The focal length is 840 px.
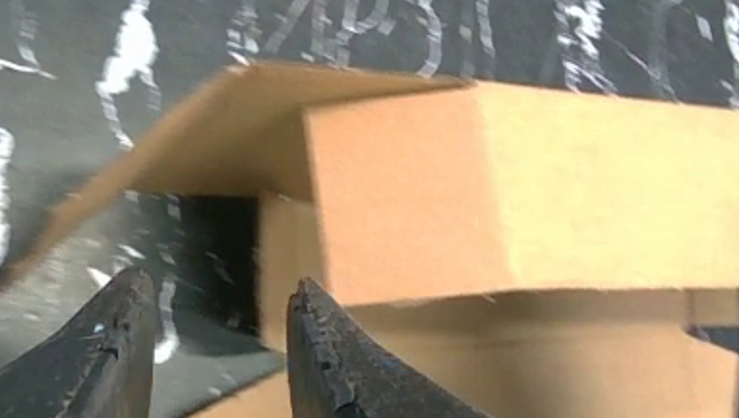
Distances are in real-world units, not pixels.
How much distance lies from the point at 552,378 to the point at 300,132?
0.508 feet

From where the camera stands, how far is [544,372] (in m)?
0.31

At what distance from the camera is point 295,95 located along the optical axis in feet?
0.61

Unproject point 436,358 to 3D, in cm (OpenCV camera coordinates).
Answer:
(2.1, 5.0, 28.8)

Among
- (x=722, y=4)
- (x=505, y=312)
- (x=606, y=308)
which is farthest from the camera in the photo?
(x=722, y=4)

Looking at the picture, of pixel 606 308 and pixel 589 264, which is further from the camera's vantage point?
pixel 606 308

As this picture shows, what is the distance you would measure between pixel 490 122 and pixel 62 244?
0.12 meters

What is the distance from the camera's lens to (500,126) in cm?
19.2

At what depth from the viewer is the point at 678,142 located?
22.2 cm

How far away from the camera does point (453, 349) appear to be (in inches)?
11.49

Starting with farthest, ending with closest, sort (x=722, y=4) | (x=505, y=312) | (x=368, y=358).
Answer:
(x=722, y=4) → (x=505, y=312) → (x=368, y=358)

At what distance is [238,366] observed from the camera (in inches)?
9.78

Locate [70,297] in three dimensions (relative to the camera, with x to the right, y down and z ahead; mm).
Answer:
(-83, 25, 224)

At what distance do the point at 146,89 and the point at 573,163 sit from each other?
12.4 cm

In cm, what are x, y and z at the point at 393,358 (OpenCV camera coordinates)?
(0.3, 1.9, 10.6)

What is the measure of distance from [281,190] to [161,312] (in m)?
0.05

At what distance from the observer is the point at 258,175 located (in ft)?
0.79

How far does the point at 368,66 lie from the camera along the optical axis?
0.29 m

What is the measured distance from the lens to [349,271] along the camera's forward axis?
0.591 ft

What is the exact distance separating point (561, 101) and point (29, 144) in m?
0.14

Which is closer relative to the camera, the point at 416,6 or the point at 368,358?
the point at 368,358

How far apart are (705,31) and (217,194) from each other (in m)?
0.25

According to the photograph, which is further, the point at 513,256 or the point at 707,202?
the point at 707,202
